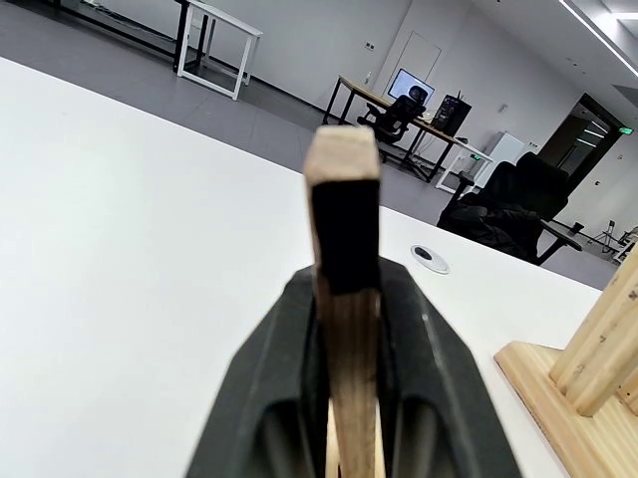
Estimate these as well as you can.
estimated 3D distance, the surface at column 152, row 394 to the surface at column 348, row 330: 154 mm
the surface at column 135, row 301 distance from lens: 206 mm
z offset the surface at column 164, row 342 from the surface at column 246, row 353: 131 mm
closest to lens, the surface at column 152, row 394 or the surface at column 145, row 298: the surface at column 152, row 394
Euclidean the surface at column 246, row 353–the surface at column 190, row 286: 198 mm
